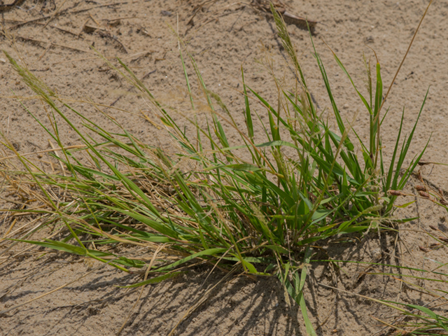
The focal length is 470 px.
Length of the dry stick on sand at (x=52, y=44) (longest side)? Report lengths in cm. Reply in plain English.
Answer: The estimate for the length of the dry stick on sand at (x=52, y=44) is 10.0 cm.
